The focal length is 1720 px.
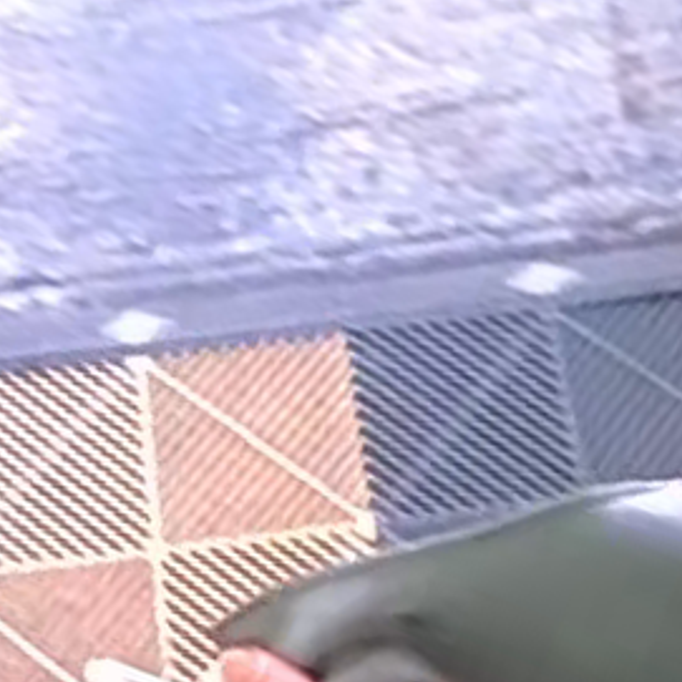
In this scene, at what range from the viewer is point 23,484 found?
158.5 centimetres

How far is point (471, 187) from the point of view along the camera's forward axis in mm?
1762

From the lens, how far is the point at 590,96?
5.951 ft

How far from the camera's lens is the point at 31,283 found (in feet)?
5.626

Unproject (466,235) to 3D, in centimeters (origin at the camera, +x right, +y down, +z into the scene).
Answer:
(12.6, -10.5, 173.1)

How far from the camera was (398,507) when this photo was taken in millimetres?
1580

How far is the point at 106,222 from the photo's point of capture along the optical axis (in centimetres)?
174.8

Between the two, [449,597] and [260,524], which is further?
[260,524]

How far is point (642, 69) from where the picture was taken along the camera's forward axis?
1.830 metres

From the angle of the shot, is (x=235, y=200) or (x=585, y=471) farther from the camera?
(x=235, y=200)

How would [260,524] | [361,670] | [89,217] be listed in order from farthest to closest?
[89,217], [260,524], [361,670]

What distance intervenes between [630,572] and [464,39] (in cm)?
138.9

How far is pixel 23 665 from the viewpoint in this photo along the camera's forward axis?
4.933 feet

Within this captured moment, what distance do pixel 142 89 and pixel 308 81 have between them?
0.576 ft

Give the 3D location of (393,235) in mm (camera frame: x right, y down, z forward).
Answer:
(53, -105, 1731)

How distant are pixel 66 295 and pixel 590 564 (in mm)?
1241

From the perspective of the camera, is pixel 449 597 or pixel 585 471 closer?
pixel 449 597

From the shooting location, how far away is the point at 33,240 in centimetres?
174.4

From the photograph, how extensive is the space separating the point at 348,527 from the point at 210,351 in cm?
22.7

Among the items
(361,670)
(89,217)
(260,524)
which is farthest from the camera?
(89,217)

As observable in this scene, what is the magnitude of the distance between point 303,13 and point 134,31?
0.182 meters

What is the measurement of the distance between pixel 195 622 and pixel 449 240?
485mm

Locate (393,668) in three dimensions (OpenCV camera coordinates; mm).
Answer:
(16, 97, 506)
